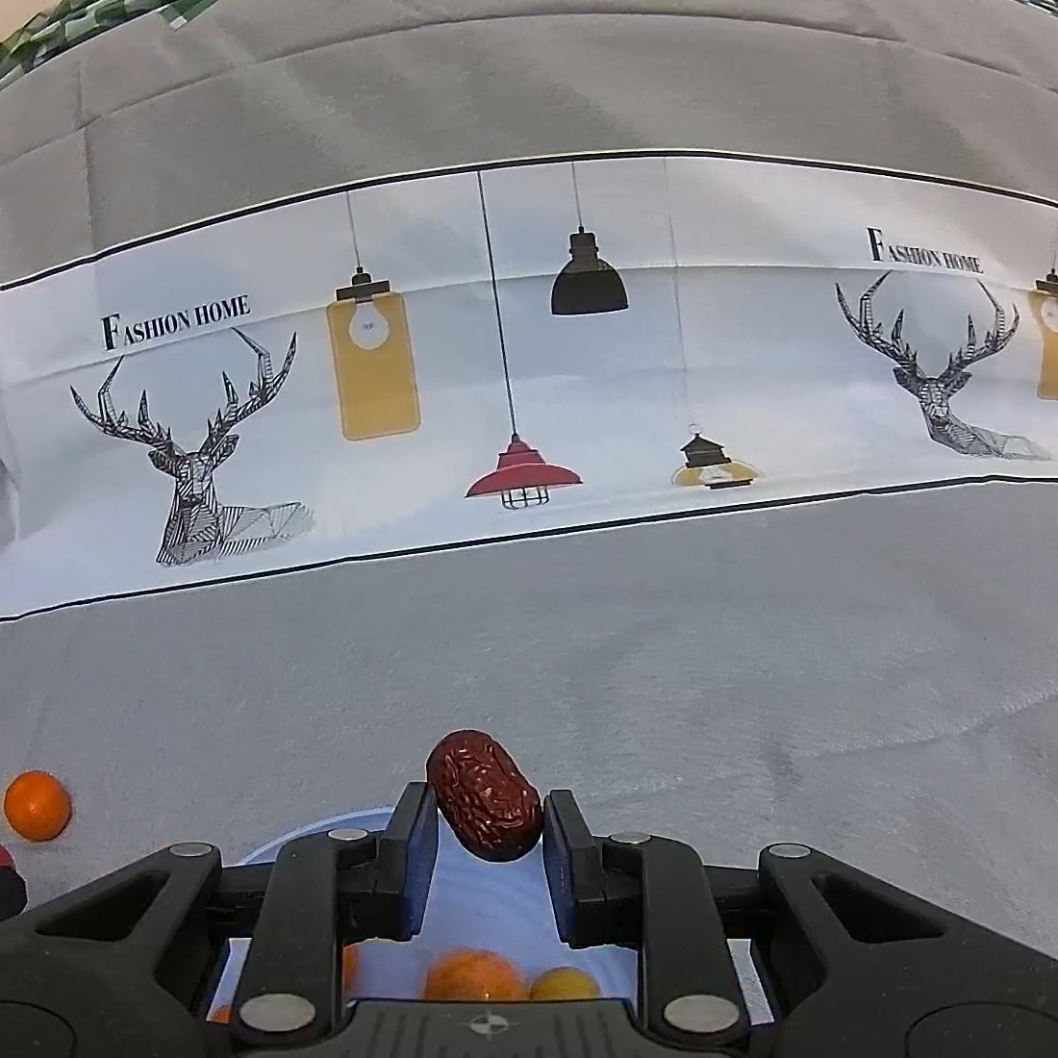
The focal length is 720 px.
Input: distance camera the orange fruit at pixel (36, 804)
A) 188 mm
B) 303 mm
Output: B)
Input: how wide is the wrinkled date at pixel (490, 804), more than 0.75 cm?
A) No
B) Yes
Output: B)
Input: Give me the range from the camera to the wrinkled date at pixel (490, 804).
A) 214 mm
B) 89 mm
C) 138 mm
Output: C)
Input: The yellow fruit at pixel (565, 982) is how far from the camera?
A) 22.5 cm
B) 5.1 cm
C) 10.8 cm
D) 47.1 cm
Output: A)
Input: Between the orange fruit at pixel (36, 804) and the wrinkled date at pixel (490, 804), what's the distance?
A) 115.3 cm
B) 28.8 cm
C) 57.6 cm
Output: B)
